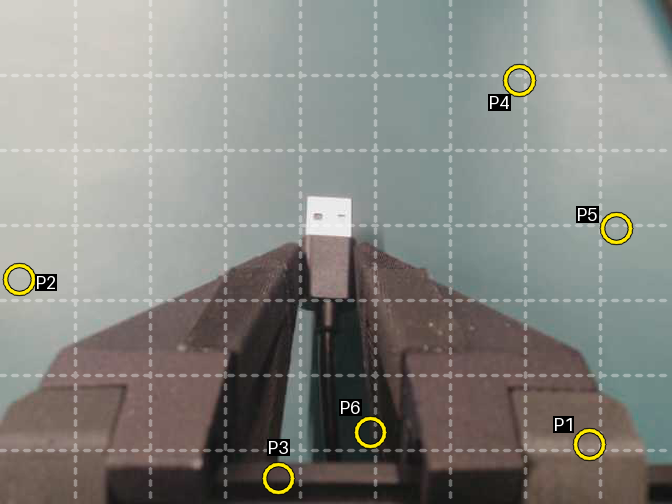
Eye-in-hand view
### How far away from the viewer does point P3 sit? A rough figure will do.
I'd say 6 cm.

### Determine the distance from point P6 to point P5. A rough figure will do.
Looks like 8 cm.

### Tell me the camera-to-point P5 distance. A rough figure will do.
I'd estimate 17 cm.

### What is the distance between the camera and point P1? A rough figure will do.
Somewhere near 6 cm.

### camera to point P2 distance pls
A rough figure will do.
It's about 18 cm away.

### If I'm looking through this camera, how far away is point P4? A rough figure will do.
About 19 cm from the camera.

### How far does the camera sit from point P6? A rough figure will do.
Depth: 15 cm.

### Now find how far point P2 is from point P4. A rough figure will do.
It comes to 15 cm.

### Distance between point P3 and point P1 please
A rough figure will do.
Just about 3 cm.

